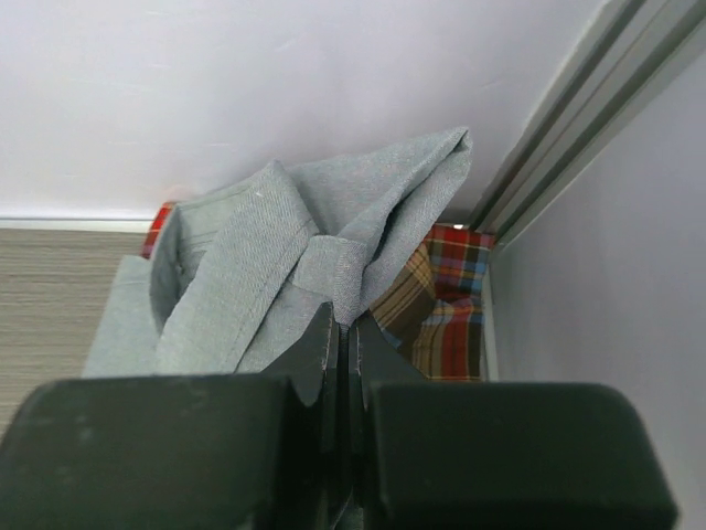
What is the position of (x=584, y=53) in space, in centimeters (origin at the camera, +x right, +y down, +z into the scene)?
(10.9, -10.0, 20.2)

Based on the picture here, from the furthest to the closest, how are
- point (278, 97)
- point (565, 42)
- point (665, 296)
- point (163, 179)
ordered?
point (163, 179) > point (278, 97) > point (565, 42) > point (665, 296)

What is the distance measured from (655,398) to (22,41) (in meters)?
0.324

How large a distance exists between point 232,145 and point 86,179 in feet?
0.403

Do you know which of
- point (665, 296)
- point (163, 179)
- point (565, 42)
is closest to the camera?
point (665, 296)

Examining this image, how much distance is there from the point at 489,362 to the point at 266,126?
0.234m

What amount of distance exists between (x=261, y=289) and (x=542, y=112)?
0.610 feet

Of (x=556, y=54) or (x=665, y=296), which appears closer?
(x=665, y=296)

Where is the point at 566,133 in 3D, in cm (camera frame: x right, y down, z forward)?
(11.6, -7.2, 23.6)

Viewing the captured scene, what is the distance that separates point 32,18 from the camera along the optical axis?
0.610 ft

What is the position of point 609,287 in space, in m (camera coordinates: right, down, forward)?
(0.129, 0.012, 0.217)

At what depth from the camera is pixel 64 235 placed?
36.0 cm

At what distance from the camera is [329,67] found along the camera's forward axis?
0.215m

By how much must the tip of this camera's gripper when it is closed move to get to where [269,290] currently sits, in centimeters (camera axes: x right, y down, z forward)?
(-3.3, -0.7, 3.2)

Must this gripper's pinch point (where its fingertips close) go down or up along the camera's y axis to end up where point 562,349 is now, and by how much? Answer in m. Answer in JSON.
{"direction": "down", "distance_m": 0.034}

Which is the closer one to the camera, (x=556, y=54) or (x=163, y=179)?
(x=556, y=54)

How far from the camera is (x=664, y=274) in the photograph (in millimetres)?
179

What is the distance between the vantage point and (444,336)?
0.322 m

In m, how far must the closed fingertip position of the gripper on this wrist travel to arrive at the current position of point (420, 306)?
0.174

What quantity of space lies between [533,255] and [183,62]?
0.249m

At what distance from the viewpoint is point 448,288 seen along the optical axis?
1.092ft

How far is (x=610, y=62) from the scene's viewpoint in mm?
191

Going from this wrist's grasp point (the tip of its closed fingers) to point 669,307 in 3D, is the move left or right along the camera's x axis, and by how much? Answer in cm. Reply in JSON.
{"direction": "right", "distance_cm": 13.3}

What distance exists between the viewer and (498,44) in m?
0.202

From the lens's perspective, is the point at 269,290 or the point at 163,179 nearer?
the point at 269,290

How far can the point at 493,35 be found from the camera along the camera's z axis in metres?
0.198

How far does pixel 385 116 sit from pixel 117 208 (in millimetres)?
241
